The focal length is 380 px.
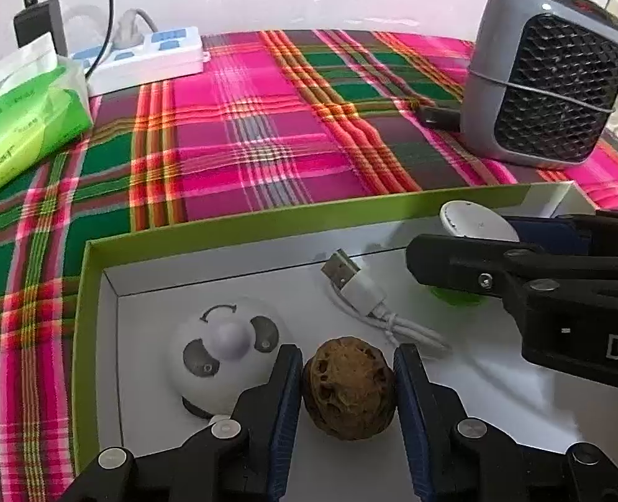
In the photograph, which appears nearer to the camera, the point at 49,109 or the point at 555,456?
the point at 555,456

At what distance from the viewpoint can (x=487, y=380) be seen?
0.136 metres

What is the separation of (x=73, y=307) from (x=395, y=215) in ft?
0.483

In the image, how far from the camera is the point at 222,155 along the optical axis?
0.217 meters

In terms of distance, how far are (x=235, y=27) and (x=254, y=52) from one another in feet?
0.335

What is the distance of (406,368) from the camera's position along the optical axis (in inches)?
3.98

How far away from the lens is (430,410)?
82 millimetres

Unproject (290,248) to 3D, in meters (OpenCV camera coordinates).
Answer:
(-0.008, -0.001, 0.157)

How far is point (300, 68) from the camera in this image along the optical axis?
1.048 feet

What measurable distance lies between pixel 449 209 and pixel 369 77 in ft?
0.740

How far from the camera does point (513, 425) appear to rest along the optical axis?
0.405ft

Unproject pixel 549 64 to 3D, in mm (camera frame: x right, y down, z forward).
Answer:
(142, -115, 178)

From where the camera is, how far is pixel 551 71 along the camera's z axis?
18.0 cm

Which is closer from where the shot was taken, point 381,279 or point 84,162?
point 381,279

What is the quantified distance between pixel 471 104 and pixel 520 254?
16.0 centimetres

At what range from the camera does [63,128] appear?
0.202 m

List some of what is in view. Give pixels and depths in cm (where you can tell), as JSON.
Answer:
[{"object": "white USB cable", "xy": [366, 299]}, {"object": "grey heater", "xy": [546, 91], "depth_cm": 19.1}, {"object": "white round gadget", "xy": [223, 352], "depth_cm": 11.9}, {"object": "white power strip", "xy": [143, 57], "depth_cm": 27.3}, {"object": "brown walnut", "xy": [349, 389], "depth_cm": 10.1}, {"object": "green-rimmed box", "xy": [248, 225], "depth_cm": 14.1}]

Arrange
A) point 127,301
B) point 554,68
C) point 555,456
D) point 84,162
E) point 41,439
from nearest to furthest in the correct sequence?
point 555,456
point 41,439
point 127,301
point 554,68
point 84,162
